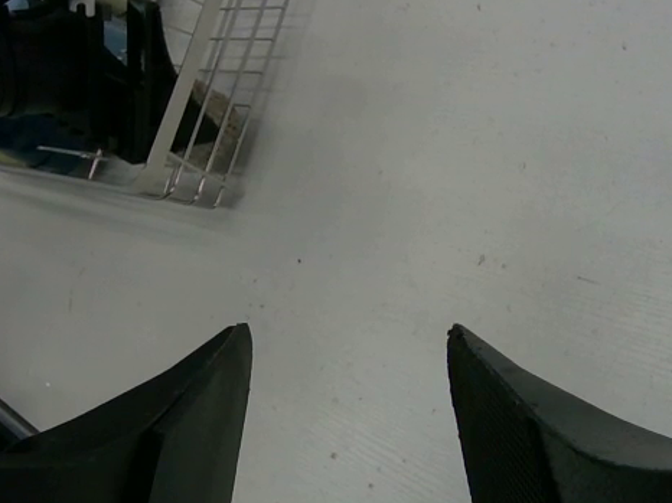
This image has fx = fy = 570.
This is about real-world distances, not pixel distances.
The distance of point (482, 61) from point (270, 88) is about 184 mm.
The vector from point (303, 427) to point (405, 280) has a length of 124 mm.
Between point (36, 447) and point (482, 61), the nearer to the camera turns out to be point (36, 447).
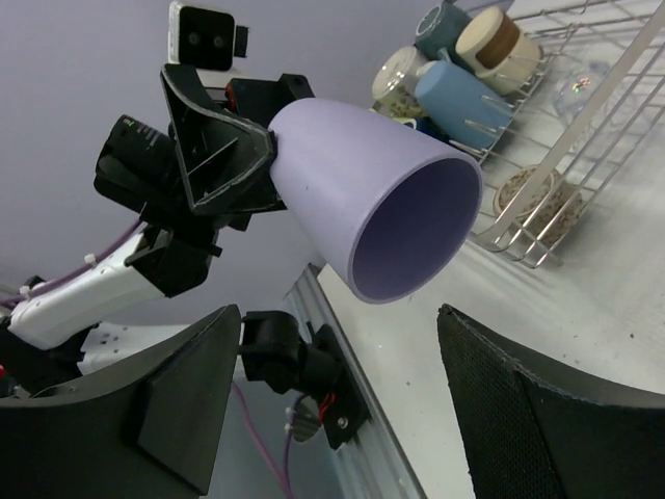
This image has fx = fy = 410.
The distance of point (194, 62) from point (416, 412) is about 394 mm.
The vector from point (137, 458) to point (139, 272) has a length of 355 mm.
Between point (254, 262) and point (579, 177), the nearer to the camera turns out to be point (579, 177).
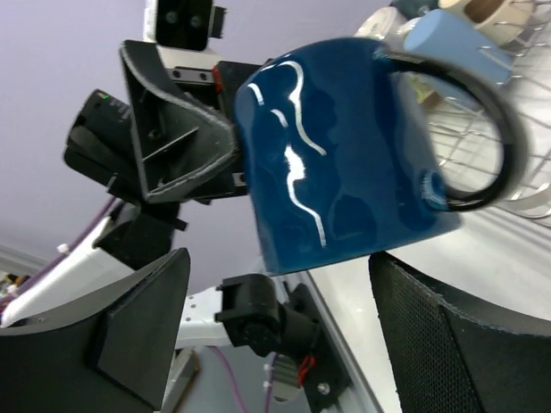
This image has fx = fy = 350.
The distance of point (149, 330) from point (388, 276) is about 82 mm.
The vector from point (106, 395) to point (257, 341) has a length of 368 mm.
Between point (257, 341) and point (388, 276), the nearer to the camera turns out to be point (388, 276).
